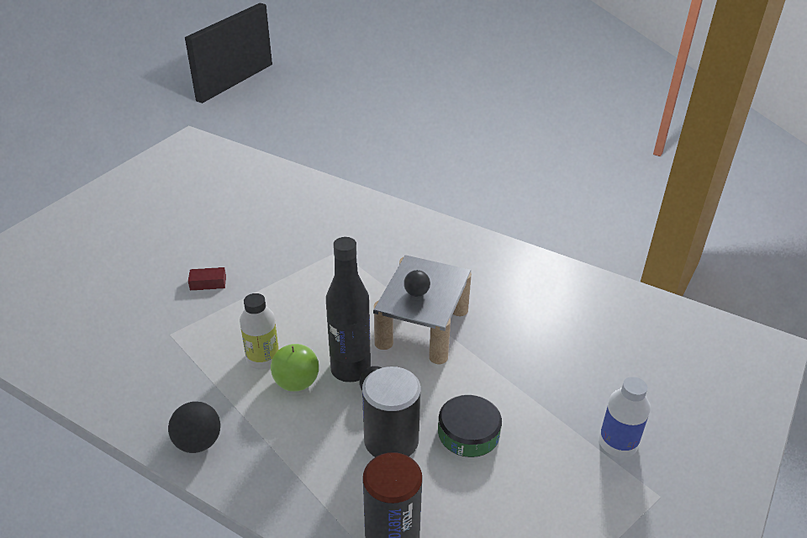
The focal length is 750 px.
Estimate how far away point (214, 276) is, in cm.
125.1
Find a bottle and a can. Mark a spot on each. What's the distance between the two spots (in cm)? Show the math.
Bottle: pixel (347, 315), depth ≈ 101.4 cm
Can: pixel (391, 411), depth ≈ 92.0 cm
Difference in the image plane ≈ 12.7 cm
Depth difference = 101.4 − 92.0 = 9.4 cm
Straight-line distance = √(difference in the image plane² + depth difference²) = √(12.7² + 9.4²) = 15.8 cm
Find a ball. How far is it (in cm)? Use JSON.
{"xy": [417, 283], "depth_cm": 110.1}
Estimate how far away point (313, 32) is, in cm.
411.8
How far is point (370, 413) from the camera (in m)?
0.939
